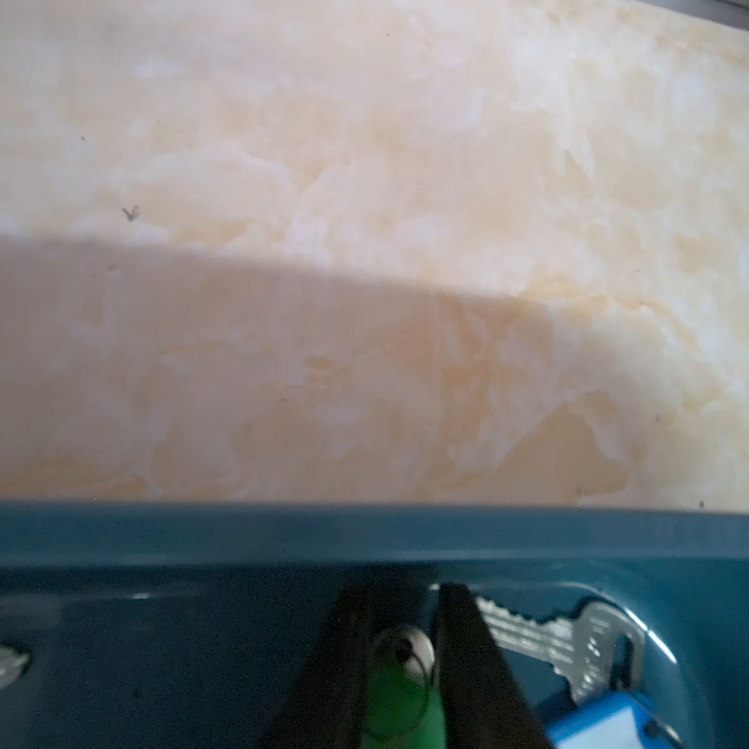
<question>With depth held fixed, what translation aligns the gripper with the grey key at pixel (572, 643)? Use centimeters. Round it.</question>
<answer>Right 4 centimetres; down 2 centimetres</answer>
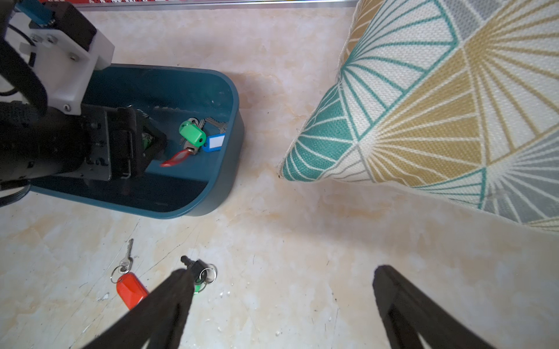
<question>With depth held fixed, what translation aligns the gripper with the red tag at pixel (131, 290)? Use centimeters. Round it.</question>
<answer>Left 17 centimetres; down 12 centimetres</answer>
